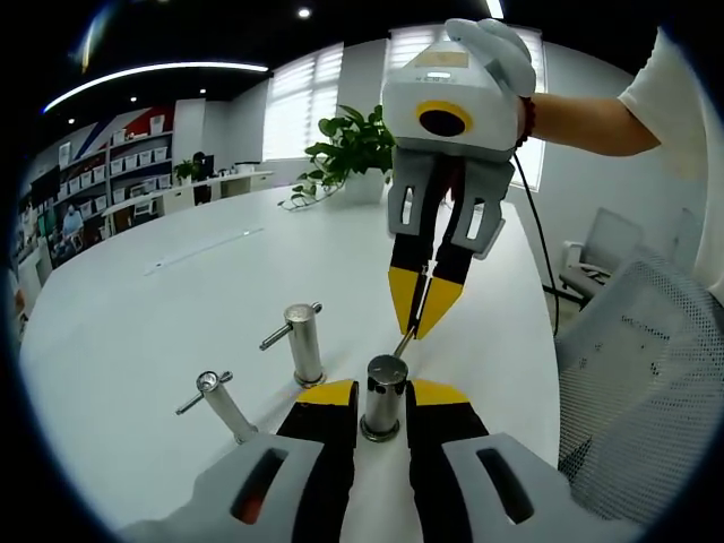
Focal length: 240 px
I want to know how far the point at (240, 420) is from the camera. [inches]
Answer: 3.9
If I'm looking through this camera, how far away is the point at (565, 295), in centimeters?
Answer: 179.8
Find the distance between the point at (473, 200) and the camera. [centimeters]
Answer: 13.3
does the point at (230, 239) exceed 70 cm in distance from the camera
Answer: No.
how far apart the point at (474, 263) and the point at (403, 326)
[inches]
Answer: 11.8
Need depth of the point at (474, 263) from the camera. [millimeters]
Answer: 406
